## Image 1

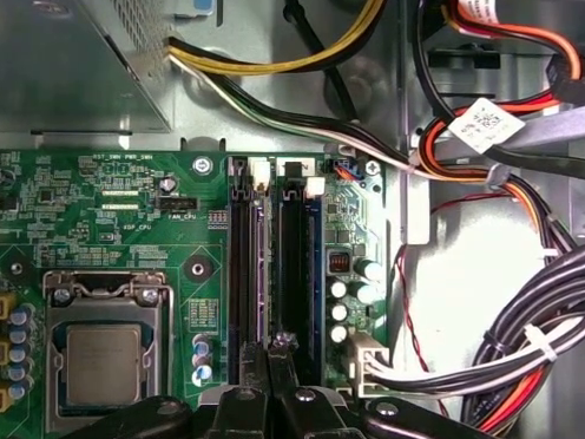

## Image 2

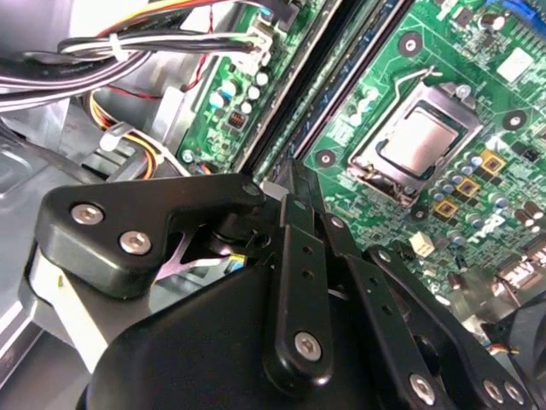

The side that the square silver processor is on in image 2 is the right.
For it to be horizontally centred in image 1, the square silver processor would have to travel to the right.
